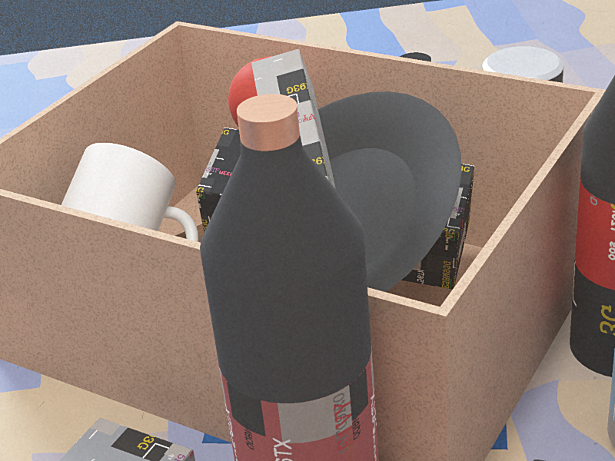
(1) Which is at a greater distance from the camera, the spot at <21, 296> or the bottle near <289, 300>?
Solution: the spot at <21, 296>
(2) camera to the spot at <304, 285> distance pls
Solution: 55.1 centimeters
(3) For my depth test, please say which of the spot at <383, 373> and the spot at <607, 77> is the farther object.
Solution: the spot at <607, 77>
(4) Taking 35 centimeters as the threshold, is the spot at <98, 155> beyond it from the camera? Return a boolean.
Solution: true
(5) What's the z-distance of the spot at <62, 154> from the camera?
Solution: 90.2 centimeters
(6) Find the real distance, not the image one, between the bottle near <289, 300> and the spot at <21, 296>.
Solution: 34.2 centimeters
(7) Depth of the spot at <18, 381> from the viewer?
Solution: 86.6 centimeters
